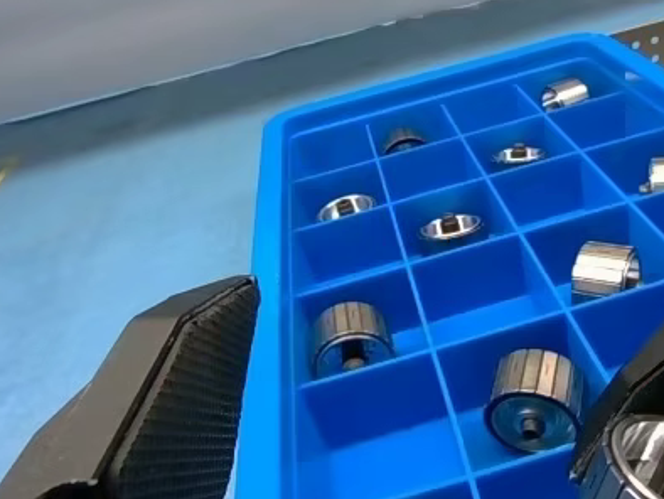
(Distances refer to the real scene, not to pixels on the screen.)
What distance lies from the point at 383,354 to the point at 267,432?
70mm

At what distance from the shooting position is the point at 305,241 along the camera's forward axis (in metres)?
0.33

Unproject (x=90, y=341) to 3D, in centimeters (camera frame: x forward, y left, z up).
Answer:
(39.6, 13.4, -5.1)

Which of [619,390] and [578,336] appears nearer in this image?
[619,390]

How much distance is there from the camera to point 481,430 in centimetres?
24.4

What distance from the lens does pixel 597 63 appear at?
39.4cm

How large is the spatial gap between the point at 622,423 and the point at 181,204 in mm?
396

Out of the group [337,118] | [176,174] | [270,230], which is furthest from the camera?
[176,174]

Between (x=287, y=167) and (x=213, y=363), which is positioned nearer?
(x=213, y=363)

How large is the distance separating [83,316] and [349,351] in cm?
21.6

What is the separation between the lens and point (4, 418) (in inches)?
14.26

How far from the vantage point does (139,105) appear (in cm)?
69.6

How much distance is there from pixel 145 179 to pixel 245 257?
0.604ft

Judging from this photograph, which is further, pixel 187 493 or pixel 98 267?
pixel 98 267

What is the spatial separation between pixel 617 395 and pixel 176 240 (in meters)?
0.35

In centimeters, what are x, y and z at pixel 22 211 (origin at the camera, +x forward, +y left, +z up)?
(56.4, 24.7, 3.2)

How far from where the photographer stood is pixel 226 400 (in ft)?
0.30

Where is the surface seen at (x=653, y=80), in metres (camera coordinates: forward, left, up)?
(0.330, -0.169, 0.089)

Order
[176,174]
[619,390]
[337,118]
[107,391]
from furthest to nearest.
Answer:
[176,174] > [337,118] > [619,390] > [107,391]

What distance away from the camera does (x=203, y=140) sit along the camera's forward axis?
0.59 metres

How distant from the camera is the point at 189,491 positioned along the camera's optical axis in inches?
3.16

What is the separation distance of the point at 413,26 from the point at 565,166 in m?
0.42

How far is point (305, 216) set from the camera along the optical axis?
35.8 cm
